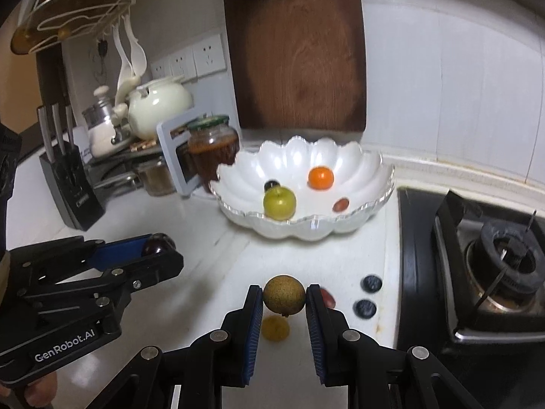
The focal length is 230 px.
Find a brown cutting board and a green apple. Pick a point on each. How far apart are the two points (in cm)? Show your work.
Brown cutting board: pixel (300, 52), depth ≈ 32.8 cm
Green apple: pixel (279, 203), depth ≈ 31.5 cm
Difference across the image ≈ 28.3 cm
Depth difference = 32.8 - 31.5 = 1.3 cm
Straight-line distance = sqrt(difference across the image^2 + depth difference^2) = sqrt(28.3^2 + 1.3^2) = 28.3 cm
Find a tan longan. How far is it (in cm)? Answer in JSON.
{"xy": [283, 296], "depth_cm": 11.3}
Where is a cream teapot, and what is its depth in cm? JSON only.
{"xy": [160, 101], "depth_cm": 37.7}
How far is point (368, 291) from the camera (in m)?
0.234
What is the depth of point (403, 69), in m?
0.304
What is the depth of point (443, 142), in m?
0.355
